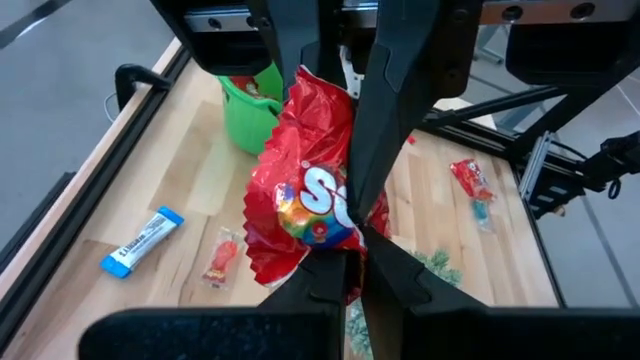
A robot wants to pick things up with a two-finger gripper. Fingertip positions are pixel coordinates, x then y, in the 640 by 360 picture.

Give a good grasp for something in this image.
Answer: [[131, 233], [161, 254]]

